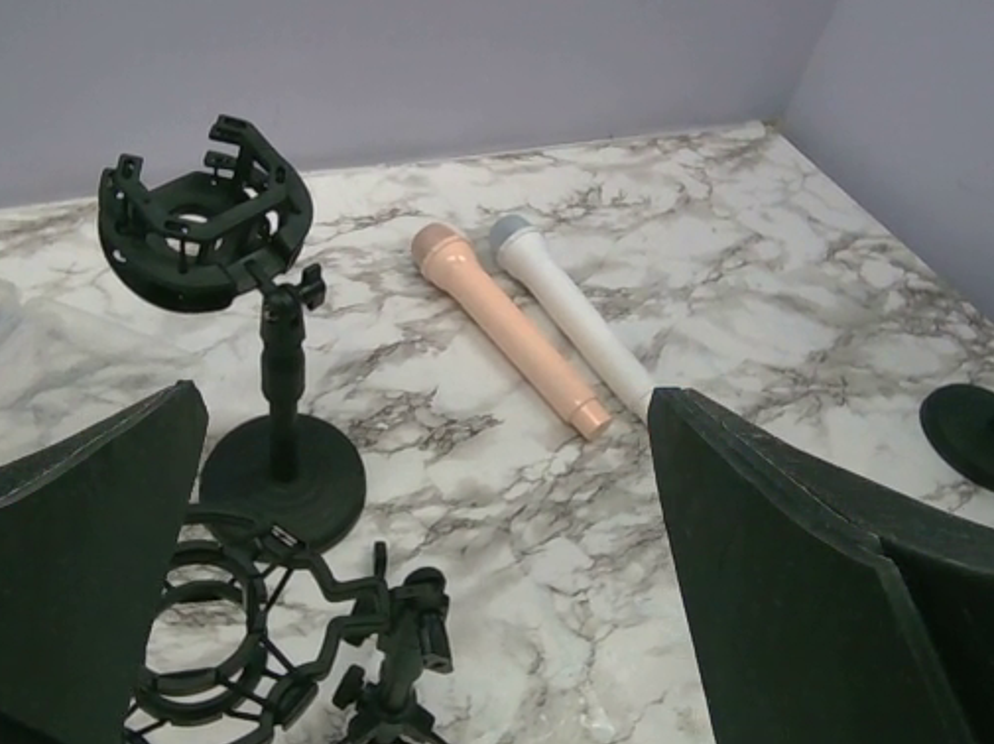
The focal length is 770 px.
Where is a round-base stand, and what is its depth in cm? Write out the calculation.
Pixel: (315, 504)
Endpoints: (218, 442), (363, 505)
Size in the image = sqrt((363 - 218)**2 + (505 - 442)**2) = 158 px
True size ~ 10.6 cm
Depth = focal length * true size / size in the image = 770 * 10.6 / 158 = 51.7 cm
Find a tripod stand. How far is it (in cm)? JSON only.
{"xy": [390, 721], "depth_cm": 36.9}
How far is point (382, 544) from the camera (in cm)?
49.6
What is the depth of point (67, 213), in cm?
67.2
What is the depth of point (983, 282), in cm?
82.8
